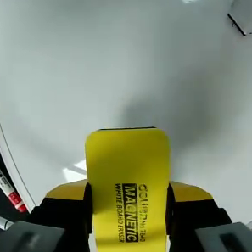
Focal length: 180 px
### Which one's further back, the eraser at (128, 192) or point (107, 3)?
Point (107, 3).

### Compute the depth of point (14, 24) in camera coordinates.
18.6 cm.

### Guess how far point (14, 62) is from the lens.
18.8 cm.

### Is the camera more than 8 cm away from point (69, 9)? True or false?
True.

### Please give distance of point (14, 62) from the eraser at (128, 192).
20.8 cm.

